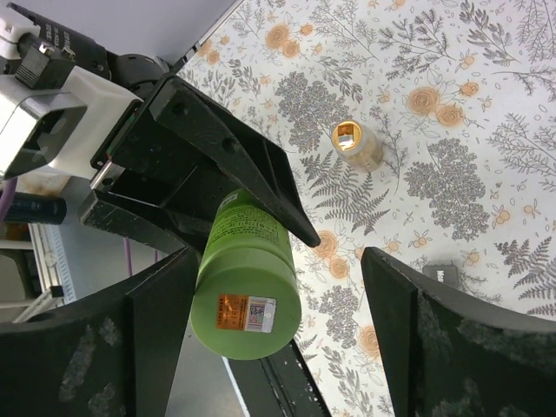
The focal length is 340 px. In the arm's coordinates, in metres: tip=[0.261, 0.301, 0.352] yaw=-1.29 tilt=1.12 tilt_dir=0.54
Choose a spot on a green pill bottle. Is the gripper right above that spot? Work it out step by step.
Green pill bottle: pixel (246, 308)
Spot straight below the gripper: (281, 256)
Offset right in the picture ≈ -0.015 m
Offset up in the picture ≈ -0.022 m
Picture right, in the arm's axes = (cos(yaw), sin(yaw)) = (cos(-1.29), sin(-1.29)) = (0.277, -0.961)
Picture up, in the arm's axes = (-sin(yaw), cos(yaw)) = (0.961, 0.277)
Move = offset right × picture right + offset up × picture up = -0.015 × (0.277, -0.961) + (-0.022) × (0.961, 0.277) = (-0.025, 0.008) m
Target = tip + move = (0.261, 0.301) + (-0.025, 0.008) = (0.236, 0.309) m
Length of the move = √((-0.025)² + 0.008²) = 0.026 m
Lined up (within 0.02 m)? 0.026 ≥ 0.02, so no
